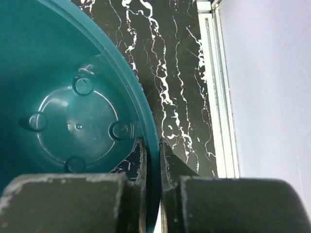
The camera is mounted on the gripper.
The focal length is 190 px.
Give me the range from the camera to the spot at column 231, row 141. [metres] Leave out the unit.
0.438

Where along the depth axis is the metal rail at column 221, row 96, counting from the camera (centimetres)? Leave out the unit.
43.7

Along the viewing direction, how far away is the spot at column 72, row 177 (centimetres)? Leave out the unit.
3.6

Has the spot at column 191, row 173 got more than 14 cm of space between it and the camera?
no

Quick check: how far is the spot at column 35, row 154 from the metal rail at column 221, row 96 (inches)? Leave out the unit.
15.1

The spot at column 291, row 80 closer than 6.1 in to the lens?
no

